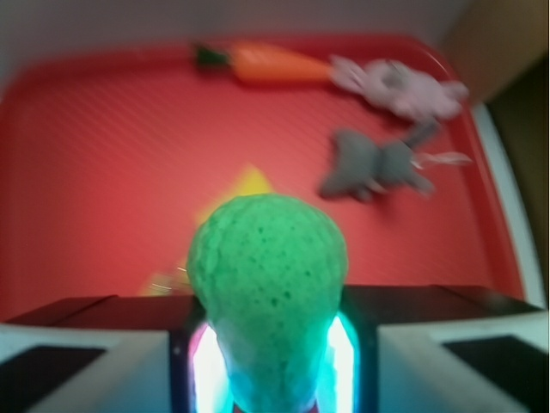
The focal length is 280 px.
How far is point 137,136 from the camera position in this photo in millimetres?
231

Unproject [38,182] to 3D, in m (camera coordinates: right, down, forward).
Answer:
(-0.181, -0.023, 0.218)

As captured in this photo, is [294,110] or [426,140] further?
[294,110]

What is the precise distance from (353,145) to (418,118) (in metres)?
0.071

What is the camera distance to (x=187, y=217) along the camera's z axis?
8.70 inches

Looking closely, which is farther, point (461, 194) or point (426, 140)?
point (461, 194)

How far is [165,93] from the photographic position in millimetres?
240

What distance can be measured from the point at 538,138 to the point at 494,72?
0.246ft

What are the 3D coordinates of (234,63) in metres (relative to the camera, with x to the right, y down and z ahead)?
(-0.023, -0.124, 0.234)

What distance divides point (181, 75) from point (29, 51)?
13.0 cm

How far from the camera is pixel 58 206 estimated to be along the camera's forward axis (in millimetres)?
215

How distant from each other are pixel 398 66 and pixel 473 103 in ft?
0.297

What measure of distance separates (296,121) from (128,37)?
0.519ft

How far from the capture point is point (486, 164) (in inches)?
9.20

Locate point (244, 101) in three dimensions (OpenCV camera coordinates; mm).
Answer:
(-15, -94, 244)

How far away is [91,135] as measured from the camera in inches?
8.99

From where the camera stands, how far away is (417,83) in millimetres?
222

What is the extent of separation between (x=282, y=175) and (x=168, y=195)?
9.3 centimetres

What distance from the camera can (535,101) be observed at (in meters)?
0.219

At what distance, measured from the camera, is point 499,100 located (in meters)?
0.256
